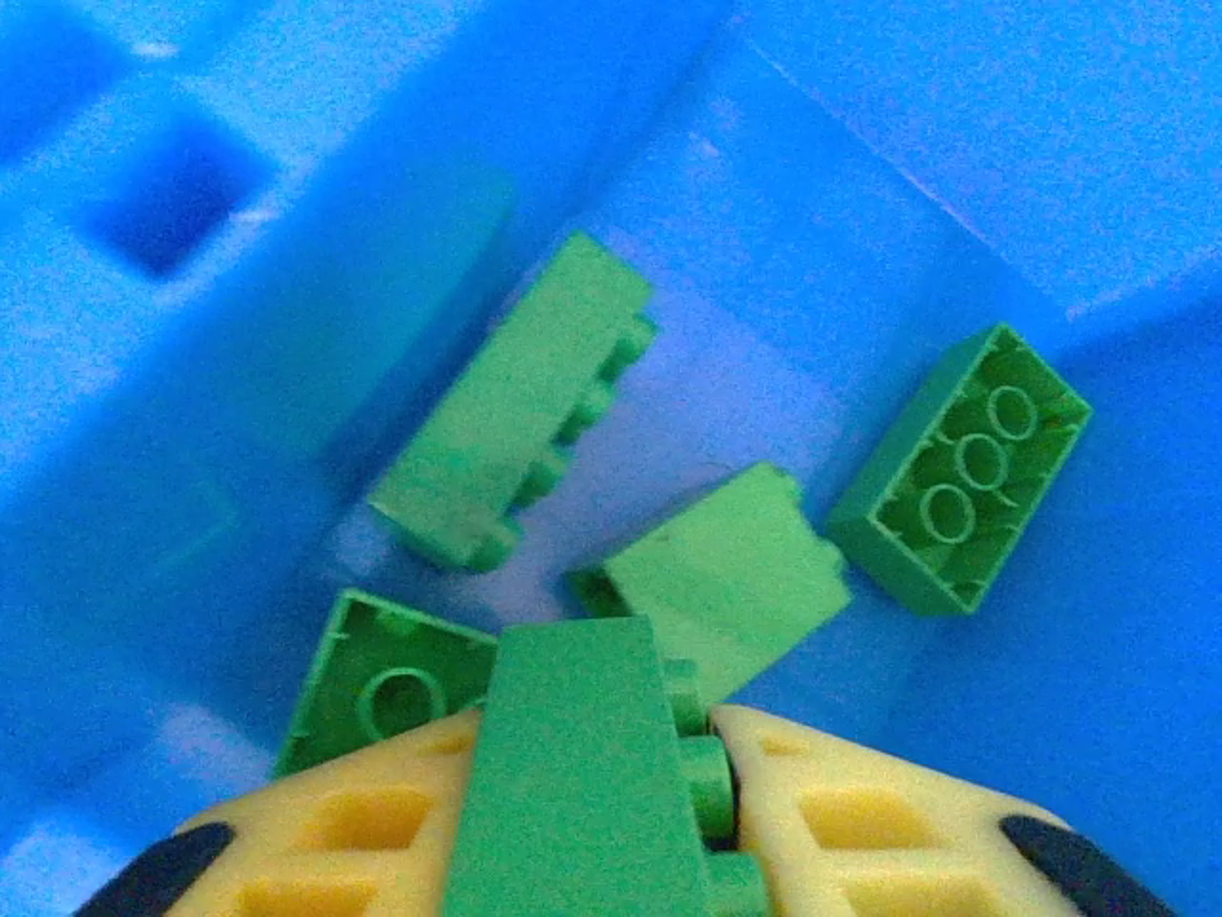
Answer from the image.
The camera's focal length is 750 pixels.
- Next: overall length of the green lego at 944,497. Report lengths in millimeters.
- A ruler laid along the green lego at 944,497 would read about 65 millimeters.
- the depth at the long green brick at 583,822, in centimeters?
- The long green brick at 583,822 is at a depth of 5.4 centimeters.
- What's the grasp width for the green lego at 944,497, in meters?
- To fit around the green lego at 944,497, the fingers should spread 0.035 meters.
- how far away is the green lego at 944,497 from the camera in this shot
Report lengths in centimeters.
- Seen from the camera, the green lego at 944,497 lies at a depth of 16.4 centimeters.
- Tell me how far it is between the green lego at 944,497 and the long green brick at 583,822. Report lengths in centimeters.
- The green lego at 944,497 and the long green brick at 583,822 are 13.5 centimeters apart.
